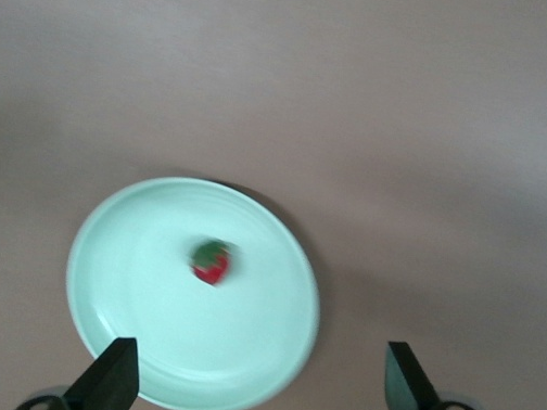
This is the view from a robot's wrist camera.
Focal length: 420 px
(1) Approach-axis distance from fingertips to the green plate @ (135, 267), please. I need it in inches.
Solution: 7.3 in
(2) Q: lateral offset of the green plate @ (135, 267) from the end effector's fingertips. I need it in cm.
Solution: Left 11.8 cm
